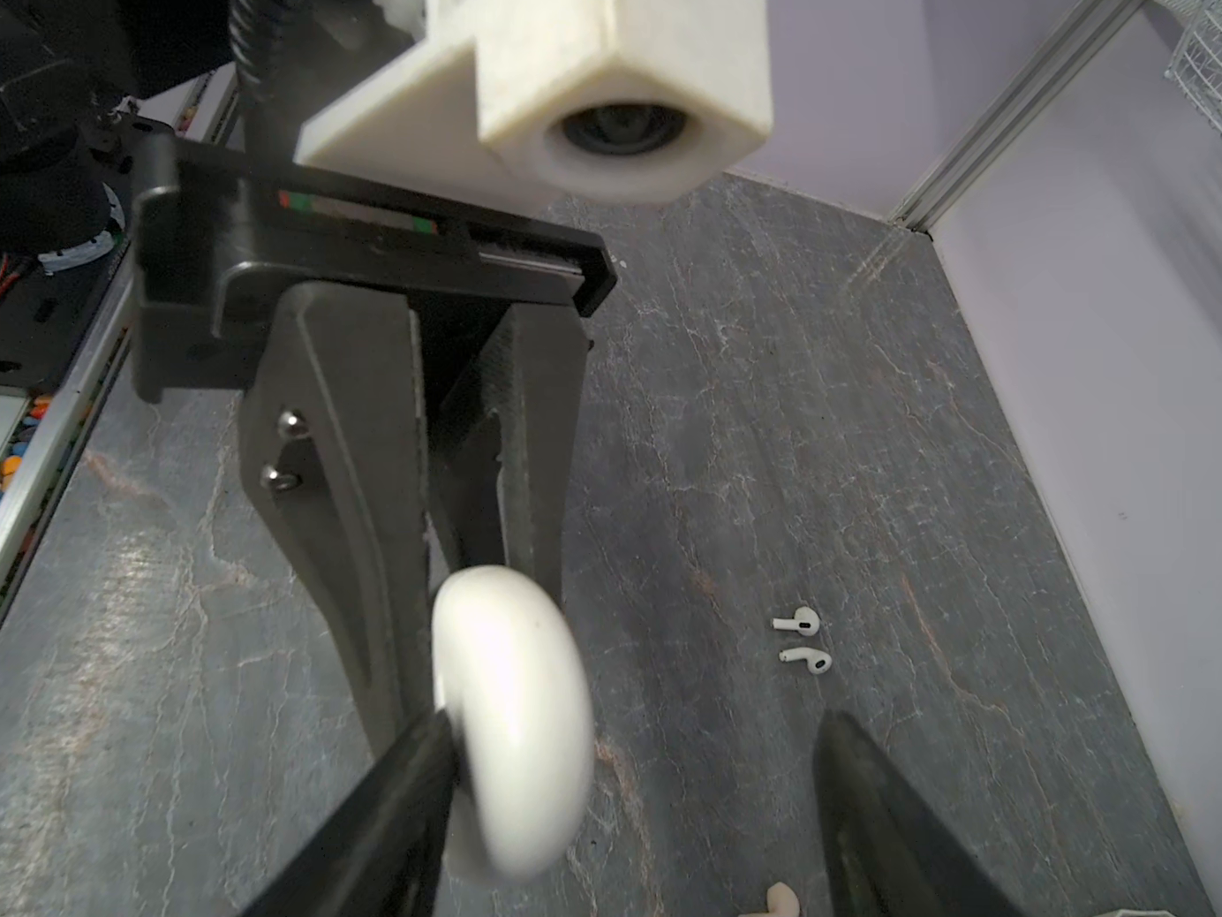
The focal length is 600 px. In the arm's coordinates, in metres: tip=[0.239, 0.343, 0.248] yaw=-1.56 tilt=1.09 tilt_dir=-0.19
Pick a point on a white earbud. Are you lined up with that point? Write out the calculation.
White earbud: at (778, 899)
Spot straight below the gripper: (444, 803)
Error right in the picture ≈ 0.170 m
Error up in the picture ≈ -0.039 m
Picture right, in the arm's axes = (cos(yaw), sin(yaw)) = (cos(-1.56), sin(-1.56)) = (0.011, -1.000)
Picture up, in the arm's axes = (-sin(yaw), cos(yaw)) = (1.000, 0.011)
Move = error right × picture right + error up × picture up = 0.170 × (0.011, -1.000) + (-0.039) × (1.000, 0.011) = (-0.037, -0.170) m
New position = tip + move = (0.239, 0.343) + (-0.037, -0.170) = (0.202, 0.173) m
Distance to move = √((-0.037)² + (-0.170)²) = 0.174 m
Lined up (within 0.02 m)? 0.174 ≥ 0.02, so no
